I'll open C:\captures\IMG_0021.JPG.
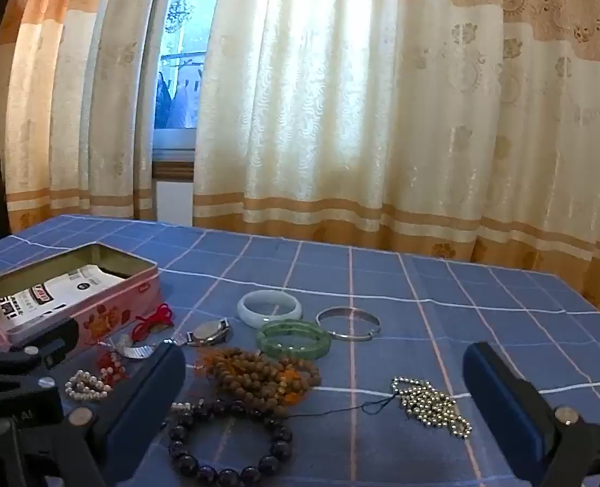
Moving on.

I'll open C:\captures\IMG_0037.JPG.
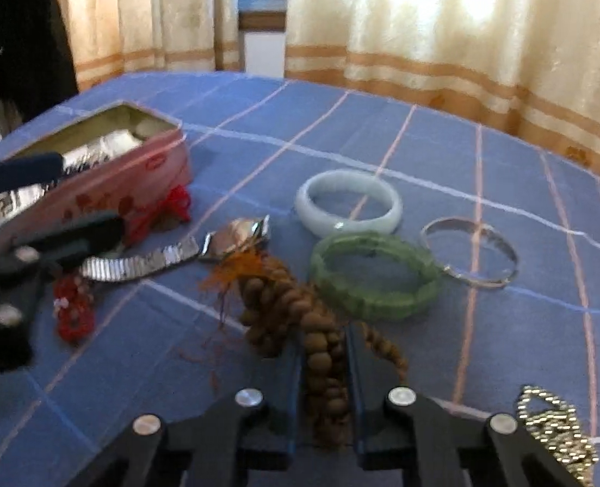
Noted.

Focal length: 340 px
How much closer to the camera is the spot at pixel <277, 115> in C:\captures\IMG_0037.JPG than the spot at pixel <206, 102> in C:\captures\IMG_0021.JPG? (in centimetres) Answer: 48.8 cm.
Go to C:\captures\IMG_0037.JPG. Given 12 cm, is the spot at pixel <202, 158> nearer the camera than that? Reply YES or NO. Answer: NO.
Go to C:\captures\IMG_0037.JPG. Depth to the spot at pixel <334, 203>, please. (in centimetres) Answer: 23.8 cm.
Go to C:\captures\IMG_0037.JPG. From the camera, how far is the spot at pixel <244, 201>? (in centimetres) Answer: 23.6 cm.
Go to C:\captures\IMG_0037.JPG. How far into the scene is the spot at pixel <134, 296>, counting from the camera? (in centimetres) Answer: 17.0 cm.
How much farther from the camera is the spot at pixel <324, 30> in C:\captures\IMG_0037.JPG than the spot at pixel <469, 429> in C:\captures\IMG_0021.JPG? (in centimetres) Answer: 48.1 cm.
